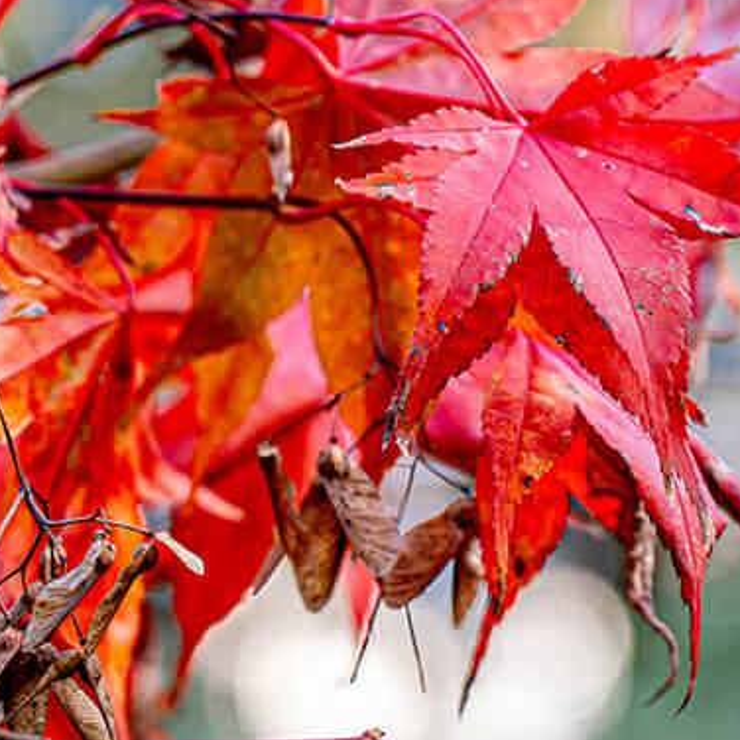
<question>What margin of depth does the wilted curled leaf at column 642, row 591 have over the point at column 646, row 337, in inches?</question>
<answer>1.8 inches.</answer>
<question>Looking at this photo, what's the depth of the red maple leaf at column 581, row 231, in inches?</question>
<answer>10.3 inches.</answer>
<question>What is the depth value of the point at column 52, row 428, in inches?</question>
<answer>12.0 inches.</answer>
<question>Camera distance of the point at column 325, row 71, in inches?</question>
<answer>12.0 inches.</answer>
<question>Let me know whether the point at column 388, row 237 is farther from the camera than 30 inches. Reply YES or NO.</question>
<answer>NO.</answer>
